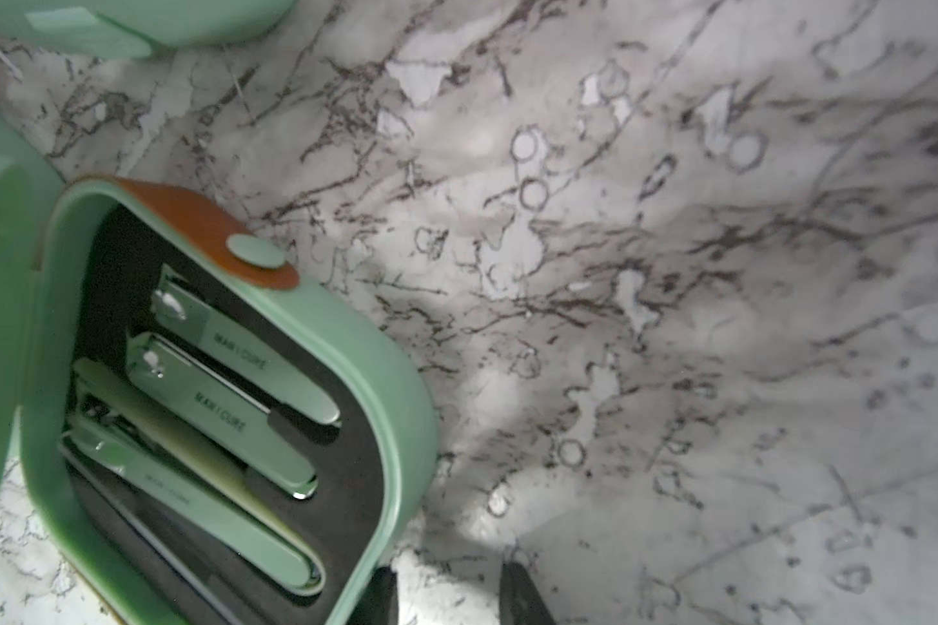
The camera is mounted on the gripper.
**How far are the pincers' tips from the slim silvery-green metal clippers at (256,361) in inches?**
2.5 in

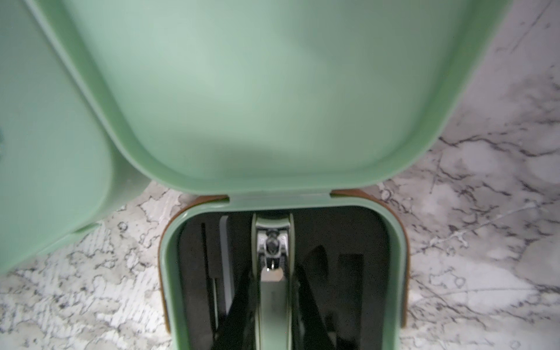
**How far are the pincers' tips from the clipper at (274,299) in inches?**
0.4 in

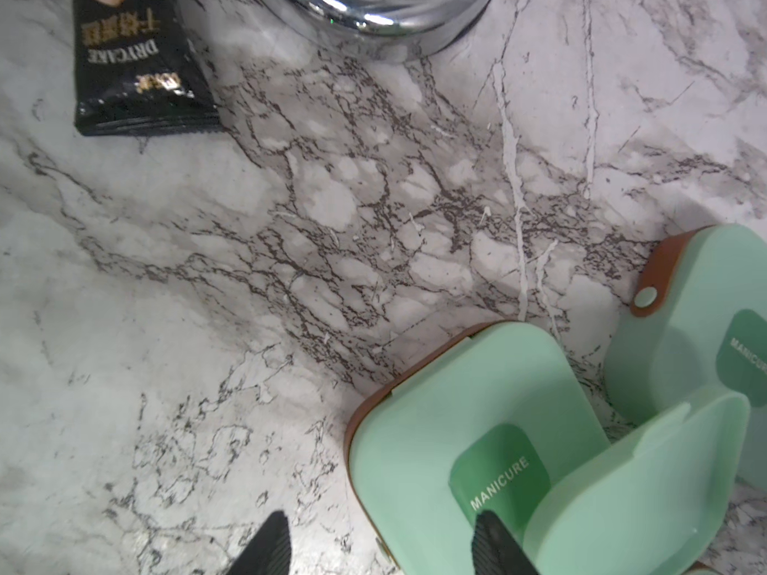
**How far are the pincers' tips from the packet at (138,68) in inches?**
6.6 in

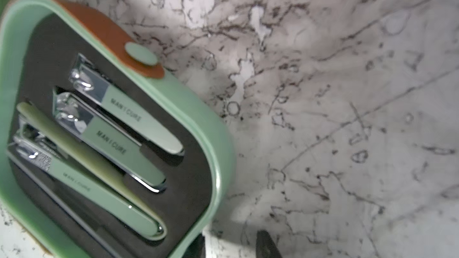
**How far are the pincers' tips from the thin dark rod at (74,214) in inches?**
3.1 in

